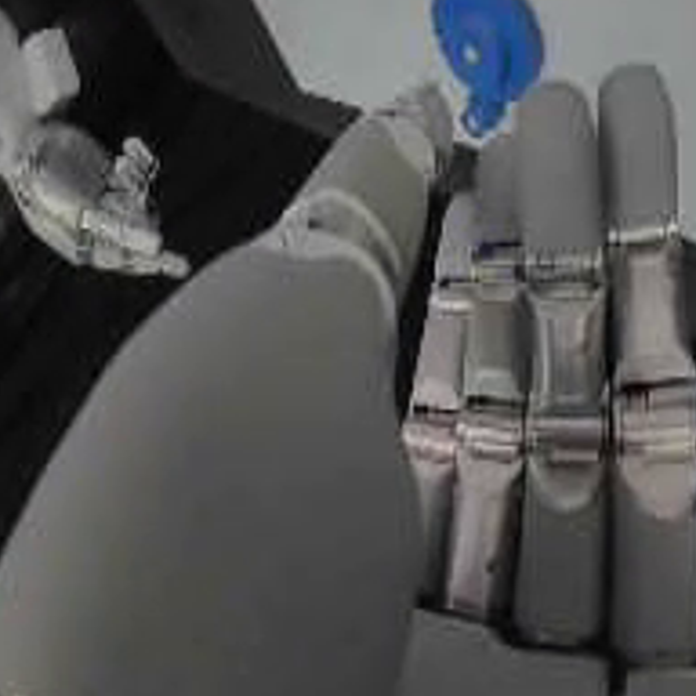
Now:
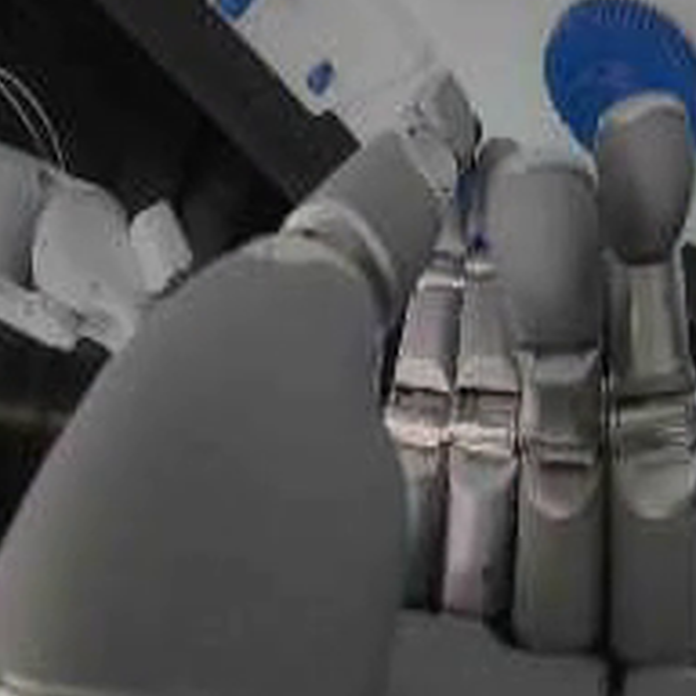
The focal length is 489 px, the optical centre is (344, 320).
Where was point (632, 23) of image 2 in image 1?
out of view
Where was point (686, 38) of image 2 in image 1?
[539, 16]
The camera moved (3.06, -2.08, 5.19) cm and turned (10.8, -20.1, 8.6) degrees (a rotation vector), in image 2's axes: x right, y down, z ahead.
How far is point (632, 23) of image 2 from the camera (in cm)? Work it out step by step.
Same point in image 1: out of view, so can't triangulate
Estimated depth ~ 12.1 cm
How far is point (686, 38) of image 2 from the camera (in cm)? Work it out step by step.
Same point in image 1: (539, 16)
Lens distortion: too large to triangulate
Estimated depth ~ 11.9 cm
